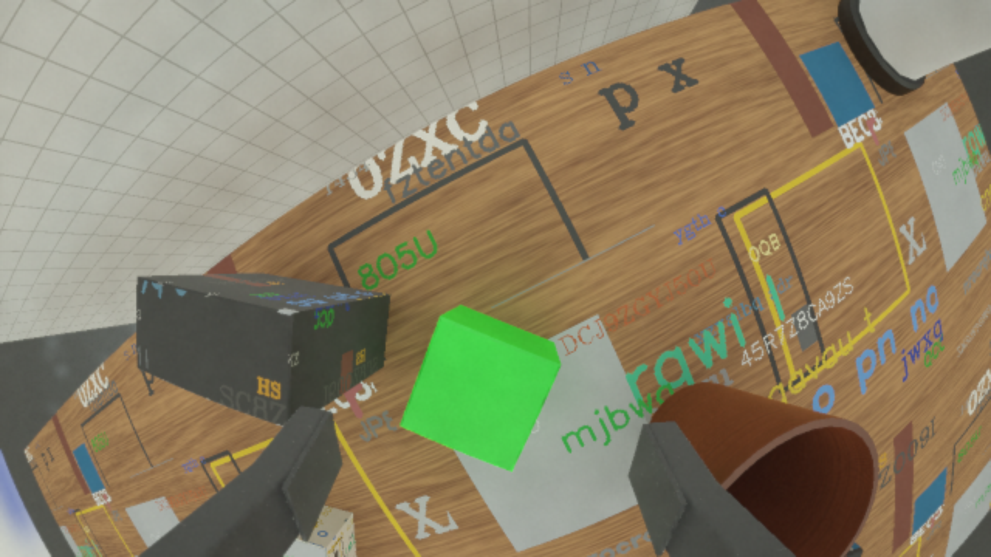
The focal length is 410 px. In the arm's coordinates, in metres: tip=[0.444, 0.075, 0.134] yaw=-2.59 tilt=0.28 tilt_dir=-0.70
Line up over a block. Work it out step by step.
Block: at (482, 386)
Spot straight below the gripper: (498, 403)
Gap right in the picture ≈ -0.007 m
Gap up in the picture ≈ 0.006 m
Picture right, in the arm's axes = (cos(yaw), sin(yaw)) = (cos(-2.59), sin(-2.59)) = (-0.852, -0.524)
Picture up, in the arm's axes = (-sin(yaw), cos(yaw)) = (0.524, -0.852)
Move = gap right * picture right + gap up * picture up = -0.007 * (-0.852, -0.524) + 0.006 * (0.524, -0.852) = (0.009, -0.001) m
Goal = tip + move = (0.444, 0.075) + (0.009, -0.001) = (0.453, 0.074) m
Distance to move = sqrt(0.009^2 + (-0.001)^2) = 0.009 m
Lined up before the move (within 0.02 m)? 0.009 < 0.02, so yes
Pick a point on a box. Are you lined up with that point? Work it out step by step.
Box: at (259, 339)
Spot straight below the gripper: (498, 403)
Gap right in the picture ≈ -0.076 m
Gap up in the picture ≈ 0.027 m
Picture right, in the arm's axes = (cos(yaw), sin(yaw)) = (cos(-2.59), sin(-2.59)) = (-0.852, -0.524)
Picture up, in the arm's axes = (-sin(yaw), cos(yaw)) = (0.524, -0.852)
Move = gap right * picture right + gap up * picture up = -0.076 * (-0.852, -0.524) + 0.027 * (0.524, -0.852) = (0.079, 0.017) m
Goal = tip + move = (0.444, 0.075) + (0.079, 0.017) = (0.523, 0.092) m
Distance to move = sqrt(0.079^2 + 0.017^2) = 0.081 m
Lined up (within 0.02 m)? 0.081 >= 0.02, so no
